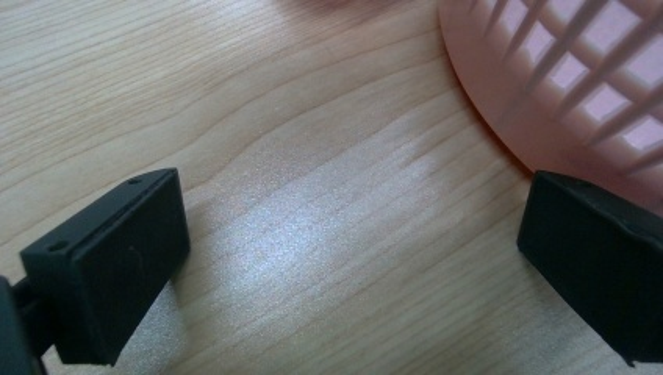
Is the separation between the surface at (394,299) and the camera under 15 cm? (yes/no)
Yes
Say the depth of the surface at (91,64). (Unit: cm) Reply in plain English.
Around 12.6 cm.
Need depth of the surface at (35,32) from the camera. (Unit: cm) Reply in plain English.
Roughly 13.1 cm.
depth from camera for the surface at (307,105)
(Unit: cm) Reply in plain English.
12.1 cm, roughly.
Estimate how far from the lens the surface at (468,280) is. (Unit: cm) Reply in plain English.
Around 9.9 cm.
